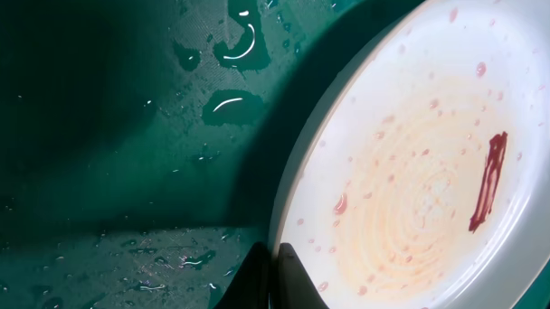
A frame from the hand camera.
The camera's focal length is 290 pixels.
For point (530, 112) versus point (535, 257), the deeper object is point (535, 257).
The camera is separated from point (172, 29) by 0.078 m.
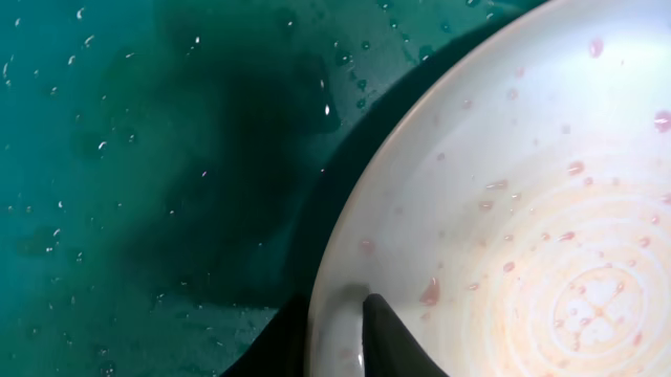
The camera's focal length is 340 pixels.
The camera is separated from point (122, 261) by 0.096 m.
